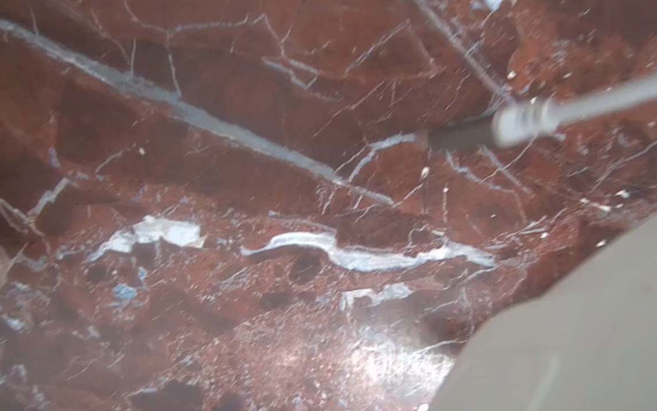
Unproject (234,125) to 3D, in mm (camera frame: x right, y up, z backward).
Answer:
(-41, 34, -195)

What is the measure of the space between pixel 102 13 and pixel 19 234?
10.4cm

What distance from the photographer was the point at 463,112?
0.180 m

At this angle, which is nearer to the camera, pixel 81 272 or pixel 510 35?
pixel 510 35

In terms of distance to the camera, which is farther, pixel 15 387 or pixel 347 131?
pixel 15 387

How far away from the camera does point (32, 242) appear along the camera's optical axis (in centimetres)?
21.3

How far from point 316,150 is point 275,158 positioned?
2.0 centimetres

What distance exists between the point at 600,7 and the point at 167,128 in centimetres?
20.7

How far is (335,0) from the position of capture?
18.4 cm

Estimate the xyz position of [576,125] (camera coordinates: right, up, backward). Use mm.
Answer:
(121, 37, -173)

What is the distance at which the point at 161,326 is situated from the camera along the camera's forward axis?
0.686 feet

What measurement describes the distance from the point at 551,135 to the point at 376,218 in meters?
0.094

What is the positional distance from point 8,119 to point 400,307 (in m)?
0.197

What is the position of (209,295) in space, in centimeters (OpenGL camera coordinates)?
(-5.7, -4.3, -20.5)

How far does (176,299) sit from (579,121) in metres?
0.216

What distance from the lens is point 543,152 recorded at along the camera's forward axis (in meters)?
0.176

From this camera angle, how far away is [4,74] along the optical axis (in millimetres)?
207

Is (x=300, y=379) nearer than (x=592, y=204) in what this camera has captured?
No

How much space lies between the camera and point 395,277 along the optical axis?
19.1 cm

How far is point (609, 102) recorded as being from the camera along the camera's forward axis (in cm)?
17.0

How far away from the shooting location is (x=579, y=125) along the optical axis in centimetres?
17.3
